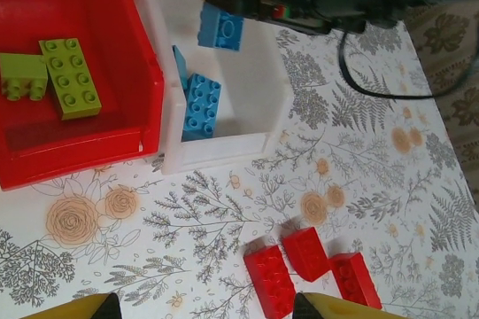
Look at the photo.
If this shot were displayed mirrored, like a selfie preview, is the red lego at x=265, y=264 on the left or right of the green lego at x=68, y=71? left
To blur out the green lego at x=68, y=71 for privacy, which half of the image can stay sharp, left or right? right
